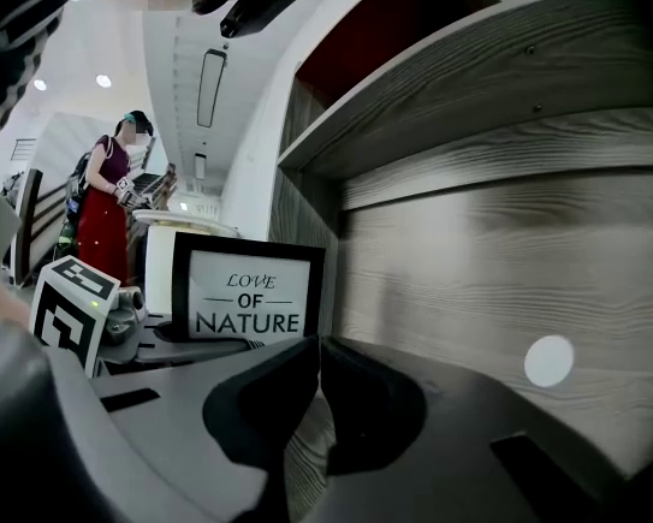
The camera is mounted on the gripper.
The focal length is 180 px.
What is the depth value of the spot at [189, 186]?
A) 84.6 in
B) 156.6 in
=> B
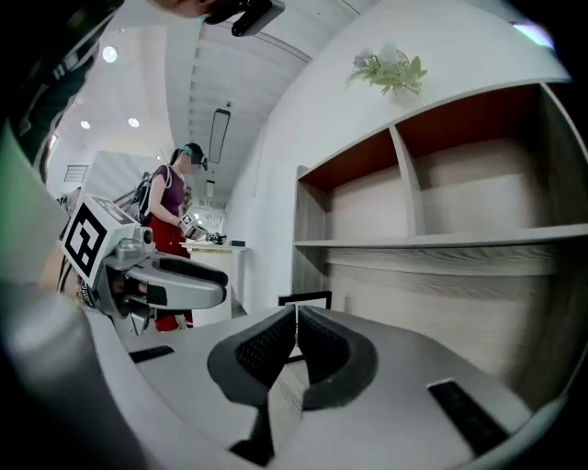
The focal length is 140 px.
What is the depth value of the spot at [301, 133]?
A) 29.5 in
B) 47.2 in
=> A
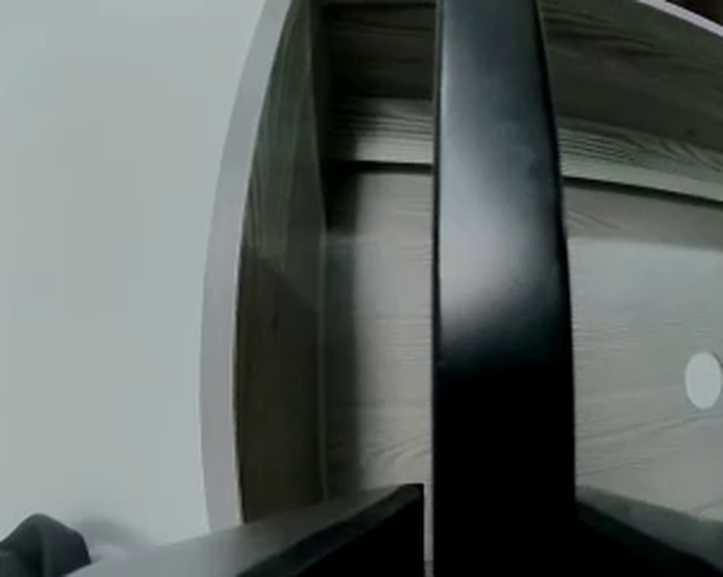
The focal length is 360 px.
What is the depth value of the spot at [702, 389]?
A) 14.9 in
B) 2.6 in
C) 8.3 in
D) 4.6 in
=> C
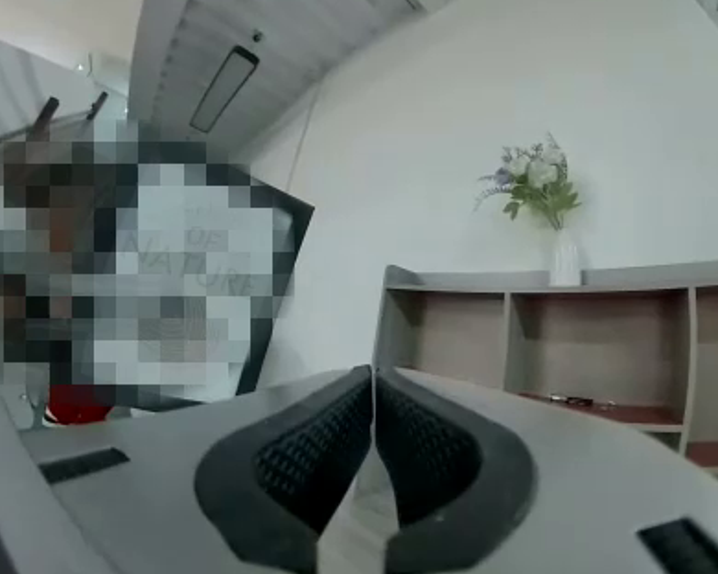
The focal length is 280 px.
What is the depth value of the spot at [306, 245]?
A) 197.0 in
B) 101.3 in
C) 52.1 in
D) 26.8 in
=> C
